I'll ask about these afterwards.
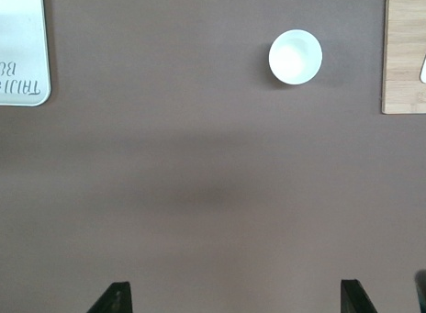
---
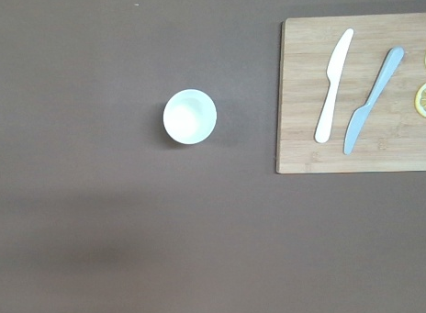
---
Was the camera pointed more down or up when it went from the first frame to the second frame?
up
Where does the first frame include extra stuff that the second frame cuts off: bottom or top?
bottom
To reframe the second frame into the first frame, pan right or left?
left
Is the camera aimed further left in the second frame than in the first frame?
no
